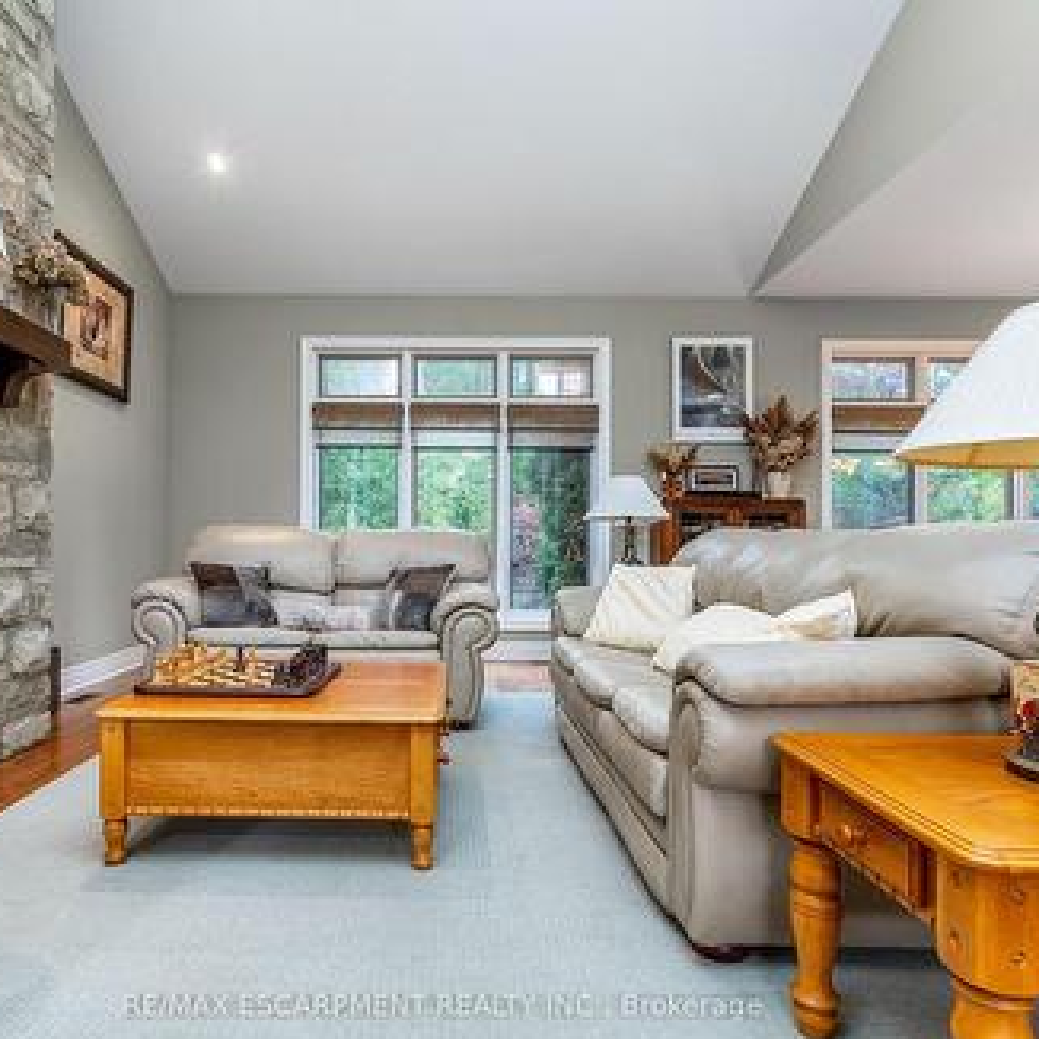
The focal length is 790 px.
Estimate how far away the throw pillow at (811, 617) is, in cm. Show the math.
Endpoints: (777, 625), (856, 600)
Actual span ≈ 21.5 cm
Span in the image = √((856 − 777)² + (625 − 600)²) = 83 px
Depth = focal length × actual span / span in the image = 790 × 21.5 / 83 = 204.6 cm
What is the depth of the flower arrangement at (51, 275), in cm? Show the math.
Endpoints: (13, 271), (86, 271)
Actual span ≈ 30.4 cm
Span in the image = 86 − 13 = 73 px
Depth = focal length × actual span / span in the image = 790 × 30.4 / 73 = 329.0 cm
